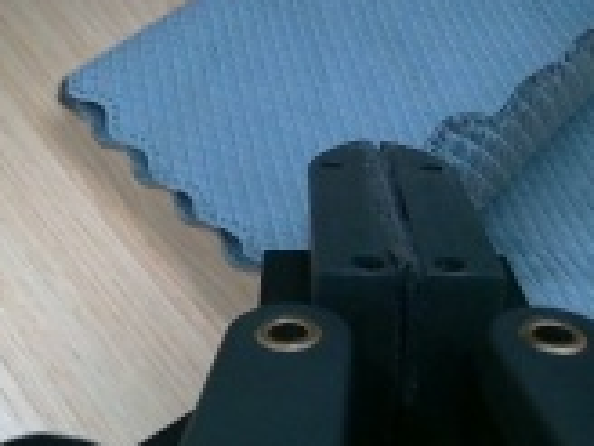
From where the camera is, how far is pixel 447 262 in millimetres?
83

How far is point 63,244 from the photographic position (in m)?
0.152

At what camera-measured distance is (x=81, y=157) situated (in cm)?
16.3

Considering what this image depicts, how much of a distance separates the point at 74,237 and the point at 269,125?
0.046 meters

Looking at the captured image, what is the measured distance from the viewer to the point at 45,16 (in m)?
0.188

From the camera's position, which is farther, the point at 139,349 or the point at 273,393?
the point at 139,349

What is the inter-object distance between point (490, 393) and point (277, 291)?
2.8 cm

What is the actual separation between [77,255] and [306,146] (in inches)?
1.96

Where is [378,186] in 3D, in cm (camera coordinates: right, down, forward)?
(1.0, -0.5, 10.0)

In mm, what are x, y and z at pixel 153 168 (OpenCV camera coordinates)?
(-29, -11, 158)

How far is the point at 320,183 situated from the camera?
10.0 cm

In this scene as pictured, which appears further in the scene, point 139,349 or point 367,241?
point 139,349

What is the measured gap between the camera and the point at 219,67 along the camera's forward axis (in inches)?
6.83

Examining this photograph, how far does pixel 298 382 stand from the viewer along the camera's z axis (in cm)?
6.8

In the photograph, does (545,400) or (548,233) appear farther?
(548,233)

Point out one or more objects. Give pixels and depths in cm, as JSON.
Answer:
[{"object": "cloth", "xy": [555, 5], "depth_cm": 18.2}]

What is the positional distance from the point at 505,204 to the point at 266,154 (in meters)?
0.049

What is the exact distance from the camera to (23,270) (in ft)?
0.489
